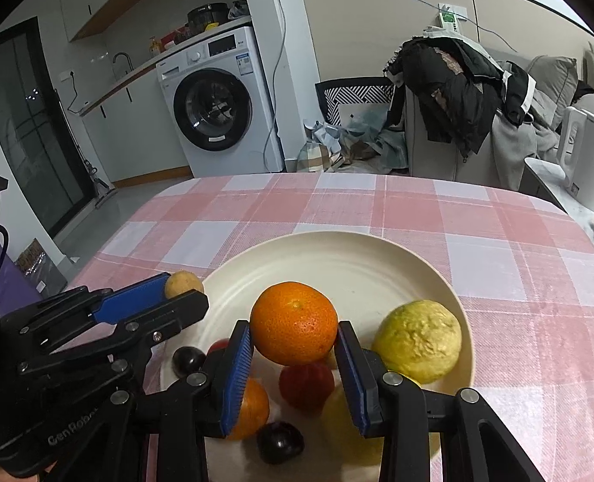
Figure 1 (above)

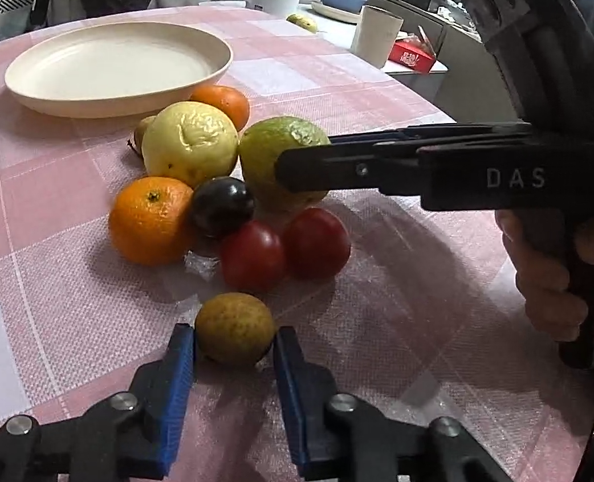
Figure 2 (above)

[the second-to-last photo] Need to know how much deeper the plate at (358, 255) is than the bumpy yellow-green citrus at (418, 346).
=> It's 9.9 centimetres deeper.
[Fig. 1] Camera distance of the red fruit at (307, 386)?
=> Close to 12.1 centimetres.
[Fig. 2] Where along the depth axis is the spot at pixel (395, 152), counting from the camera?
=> It's 15.2 centimetres away.
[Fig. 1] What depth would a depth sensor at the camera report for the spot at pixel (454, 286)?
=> The spot at pixel (454, 286) sits about 18.2 centimetres away.
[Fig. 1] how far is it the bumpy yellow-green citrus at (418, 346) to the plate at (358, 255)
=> Somewhere around 10.7 centimetres.
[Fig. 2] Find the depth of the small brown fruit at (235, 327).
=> Estimated at 13.2 centimetres.
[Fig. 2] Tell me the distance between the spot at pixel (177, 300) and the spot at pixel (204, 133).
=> Looks like 9.0 centimetres.
